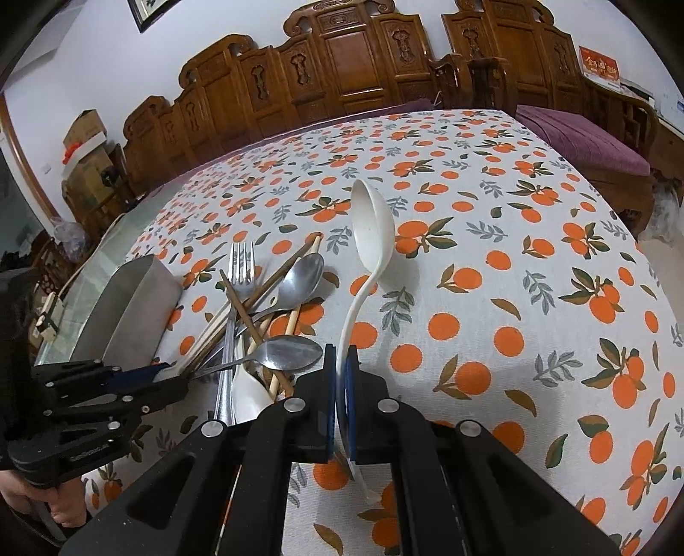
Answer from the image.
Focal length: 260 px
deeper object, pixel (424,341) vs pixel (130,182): pixel (130,182)
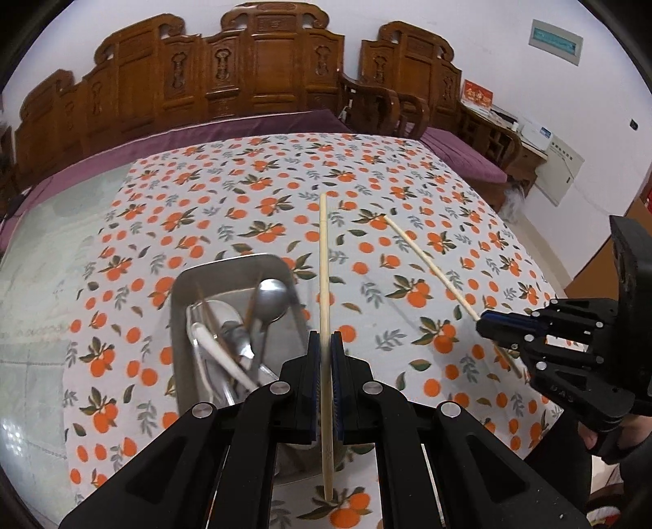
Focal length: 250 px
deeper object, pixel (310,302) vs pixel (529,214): pixel (529,214)
